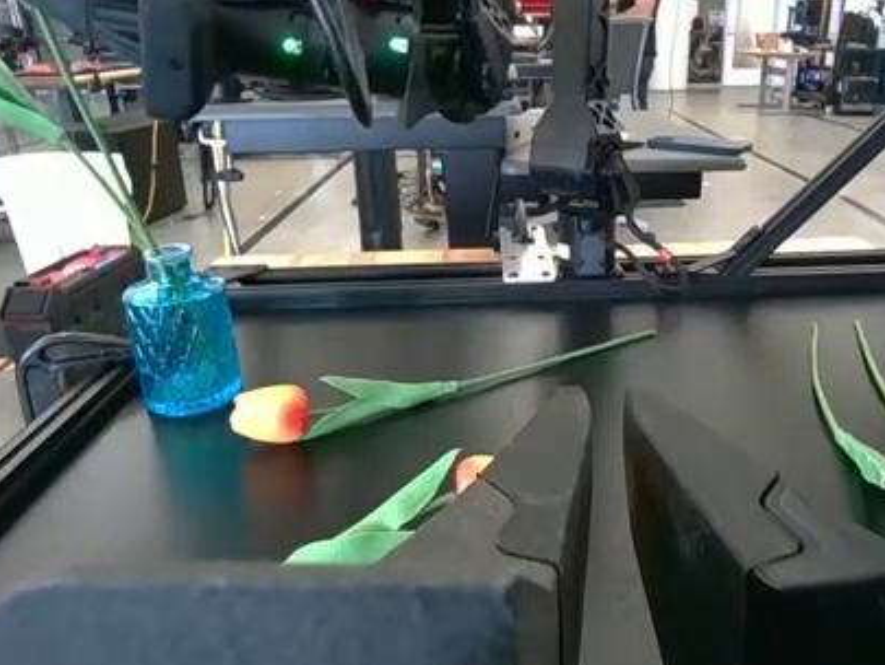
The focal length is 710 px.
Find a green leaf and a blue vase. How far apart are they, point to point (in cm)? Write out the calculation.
Green leaf: pixel (883, 473), depth: about 36.5 cm
Blue vase: pixel (175, 300), depth: about 44.9 cm
Gap across the image: about 42.0 cm
Depth gap = 44.9 - 36.5 = 8.4 cm
Total distance = sqrt(gap across the image^2 + depth gap^2) = sqrt(42.0^2 + 8.4^2) = 42.8 cm
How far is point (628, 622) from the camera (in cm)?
30.5
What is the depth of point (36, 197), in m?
2.518
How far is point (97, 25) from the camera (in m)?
0.373
